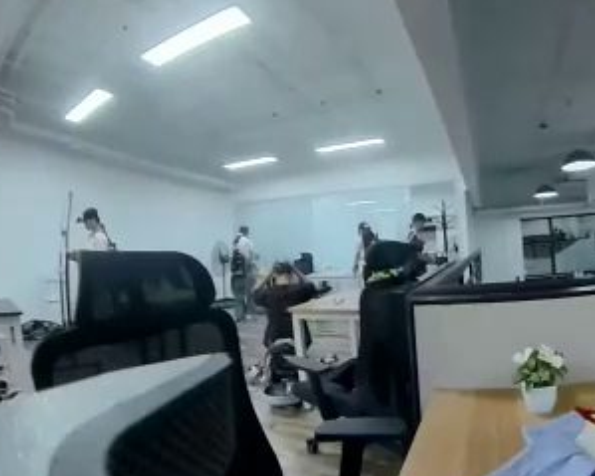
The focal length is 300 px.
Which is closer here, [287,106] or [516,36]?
[516,36]

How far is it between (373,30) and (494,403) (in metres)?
3.708

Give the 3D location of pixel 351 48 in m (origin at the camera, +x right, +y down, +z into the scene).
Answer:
(0.509, -2.348, 3.346)

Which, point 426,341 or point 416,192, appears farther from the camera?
point 416,192

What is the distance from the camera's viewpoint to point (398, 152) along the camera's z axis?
5.216 m

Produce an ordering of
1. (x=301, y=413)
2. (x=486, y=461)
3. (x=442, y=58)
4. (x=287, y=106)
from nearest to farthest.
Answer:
1. (x=486, y=461)
2. (x=442, y=58)
3. (x=301, y=413)
4. (x=287, y=106)

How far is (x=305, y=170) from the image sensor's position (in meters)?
6.063

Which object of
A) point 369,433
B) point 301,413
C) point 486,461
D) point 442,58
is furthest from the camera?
point 301,413

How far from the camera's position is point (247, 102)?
4.798m

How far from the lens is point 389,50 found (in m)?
3.280

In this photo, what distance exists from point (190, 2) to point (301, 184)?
378.8 cm

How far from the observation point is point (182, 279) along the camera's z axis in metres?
0.788

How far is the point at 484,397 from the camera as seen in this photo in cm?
58.8

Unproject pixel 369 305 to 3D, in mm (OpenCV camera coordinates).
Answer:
(260, 263, 1132)

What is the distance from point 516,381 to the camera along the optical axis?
1.570ft

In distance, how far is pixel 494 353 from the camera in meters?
0.614

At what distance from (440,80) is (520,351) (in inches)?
63.76

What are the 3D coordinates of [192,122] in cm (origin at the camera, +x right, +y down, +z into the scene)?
(-197.4, -198.0, 547.7)

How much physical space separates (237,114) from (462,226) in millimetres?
4352

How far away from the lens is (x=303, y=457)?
1550 mm

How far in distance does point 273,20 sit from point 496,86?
299.7 cm

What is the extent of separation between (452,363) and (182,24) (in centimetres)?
403.2

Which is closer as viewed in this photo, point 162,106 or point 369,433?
point 369,433
